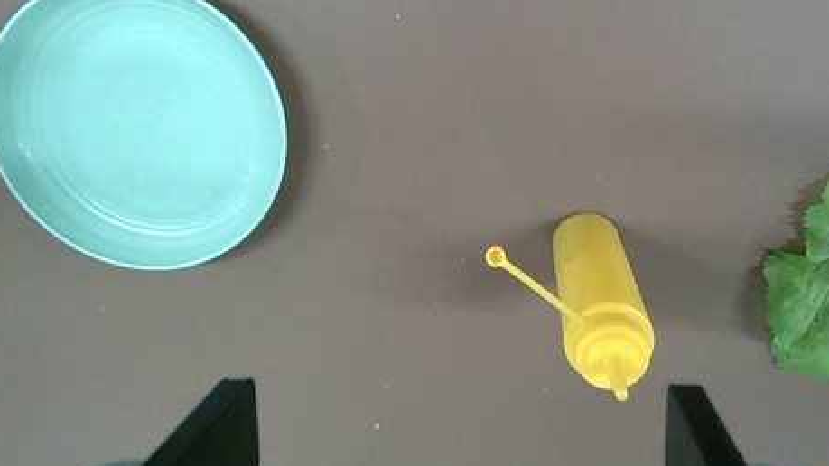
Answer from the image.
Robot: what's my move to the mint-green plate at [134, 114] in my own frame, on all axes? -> left by 10 inches / up by 2 inches / forward by 13 inches
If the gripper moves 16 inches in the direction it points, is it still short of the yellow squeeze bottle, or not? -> no
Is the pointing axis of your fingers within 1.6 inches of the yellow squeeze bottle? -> no
